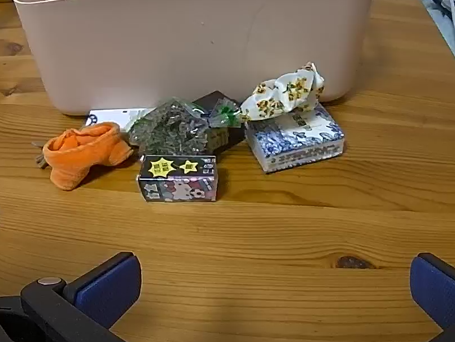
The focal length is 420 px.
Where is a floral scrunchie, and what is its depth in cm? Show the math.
Pixel: (284, 93)
Opposite edges: (239, 114), (323, 81)
Size in the image = sqrt((323 - 239)**2 + (114 - 81)**2) = 90 px
True size ~ 6.3 cm
Distance from the camera = focal length * true size / size in the image = 420 * 6.3 / 90 = 29.4 cm
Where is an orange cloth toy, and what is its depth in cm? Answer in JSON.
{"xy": [84, 152], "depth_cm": 27.6}
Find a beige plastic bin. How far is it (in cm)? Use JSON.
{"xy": [194, 17], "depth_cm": 27.8}
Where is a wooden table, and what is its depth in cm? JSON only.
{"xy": [341, 215], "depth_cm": 27.9}
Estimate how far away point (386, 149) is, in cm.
33.0
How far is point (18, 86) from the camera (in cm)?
37.7
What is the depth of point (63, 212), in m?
0.266
